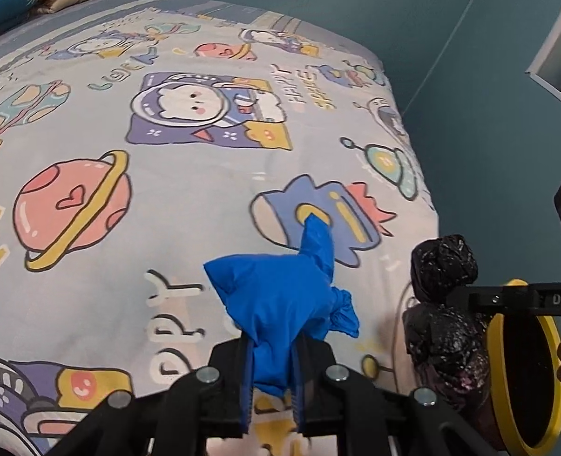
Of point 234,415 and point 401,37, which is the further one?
point 401,37

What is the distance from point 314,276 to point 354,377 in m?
0.056

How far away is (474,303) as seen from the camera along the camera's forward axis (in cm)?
15.6

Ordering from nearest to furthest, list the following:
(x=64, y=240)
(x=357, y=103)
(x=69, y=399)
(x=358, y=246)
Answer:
(x=69, y=399) < (x=64, y=240) < (x=358, y=246) < (x=357, y=103)

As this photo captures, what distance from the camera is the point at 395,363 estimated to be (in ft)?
0.827

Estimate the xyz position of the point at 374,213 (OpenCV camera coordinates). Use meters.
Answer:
(0.131, -0.021, 0.386)

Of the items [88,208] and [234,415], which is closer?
[234,415]

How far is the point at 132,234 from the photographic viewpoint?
0.255 metres

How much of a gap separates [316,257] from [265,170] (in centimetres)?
25.5

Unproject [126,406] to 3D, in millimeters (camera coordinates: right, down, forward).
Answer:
(-41, 47, 57)

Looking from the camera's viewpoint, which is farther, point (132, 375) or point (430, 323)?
point (132, 375)

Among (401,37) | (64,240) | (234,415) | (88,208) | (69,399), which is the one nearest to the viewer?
(234,415)

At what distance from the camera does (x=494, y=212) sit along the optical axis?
0.687 m

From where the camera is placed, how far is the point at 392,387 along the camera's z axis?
0.234 metres

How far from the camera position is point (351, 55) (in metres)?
0.929

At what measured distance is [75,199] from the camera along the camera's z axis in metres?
0.257

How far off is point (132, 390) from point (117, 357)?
29mm

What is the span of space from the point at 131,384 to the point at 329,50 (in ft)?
3.473

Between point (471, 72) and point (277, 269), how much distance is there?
138.9cm

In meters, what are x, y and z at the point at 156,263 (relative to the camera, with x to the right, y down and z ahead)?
(-0.113, 0.032, 0.244)

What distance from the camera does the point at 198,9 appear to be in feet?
3.157

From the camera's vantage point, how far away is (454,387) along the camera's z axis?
0.123 m

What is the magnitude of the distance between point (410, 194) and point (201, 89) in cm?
41.3
